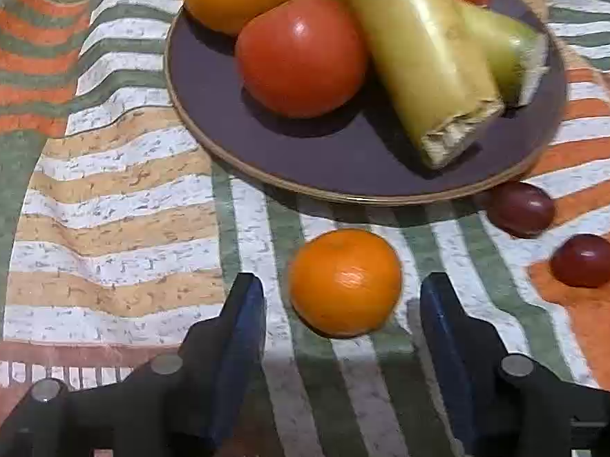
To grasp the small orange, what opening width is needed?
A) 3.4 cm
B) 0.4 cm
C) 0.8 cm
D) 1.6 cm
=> A) 3.4 cm
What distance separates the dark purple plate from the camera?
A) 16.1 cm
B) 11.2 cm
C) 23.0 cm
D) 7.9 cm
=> A) 16.1 cm
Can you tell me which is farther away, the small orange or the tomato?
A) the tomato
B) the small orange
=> A) the tomato
